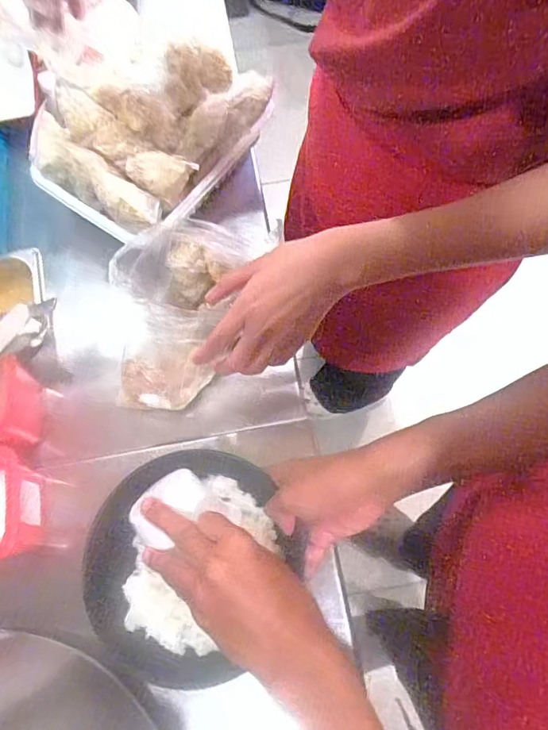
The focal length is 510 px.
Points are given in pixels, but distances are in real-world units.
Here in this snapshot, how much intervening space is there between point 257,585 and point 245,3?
2.013 m

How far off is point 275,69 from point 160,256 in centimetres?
184.9

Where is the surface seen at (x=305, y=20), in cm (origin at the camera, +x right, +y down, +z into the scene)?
(11.1, -122.6, 181.8)

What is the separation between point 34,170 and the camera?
0.577 meters

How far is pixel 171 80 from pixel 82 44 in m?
0.168

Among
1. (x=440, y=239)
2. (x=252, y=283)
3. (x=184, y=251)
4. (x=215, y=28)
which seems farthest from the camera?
(x=215, y=28)

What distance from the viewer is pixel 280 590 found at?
0.343 metres

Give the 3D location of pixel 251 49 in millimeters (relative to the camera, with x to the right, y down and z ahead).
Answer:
(-85, -1185, 1922)

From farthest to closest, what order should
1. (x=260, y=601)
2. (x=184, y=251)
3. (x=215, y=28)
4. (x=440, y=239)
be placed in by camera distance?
(x=215, y=28)
(x=184, y=251)
(x=440, y=239)
(x=260, y=601)

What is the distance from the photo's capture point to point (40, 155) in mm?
563

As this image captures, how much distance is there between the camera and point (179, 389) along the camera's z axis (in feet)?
1.739

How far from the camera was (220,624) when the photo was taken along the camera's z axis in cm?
33.3

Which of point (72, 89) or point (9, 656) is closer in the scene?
point (9, 656)

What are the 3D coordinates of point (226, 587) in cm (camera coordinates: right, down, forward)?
(-3.1, 14.6, 33.6)

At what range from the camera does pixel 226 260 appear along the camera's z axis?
536 mm

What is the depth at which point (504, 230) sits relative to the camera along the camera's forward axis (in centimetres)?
36.5

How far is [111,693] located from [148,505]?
0.171m

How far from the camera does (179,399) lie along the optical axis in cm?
53.0

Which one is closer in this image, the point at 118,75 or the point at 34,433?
the point at 34,433

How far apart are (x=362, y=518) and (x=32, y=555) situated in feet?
1.125

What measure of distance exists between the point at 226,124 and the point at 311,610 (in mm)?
495

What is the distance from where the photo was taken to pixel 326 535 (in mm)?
424
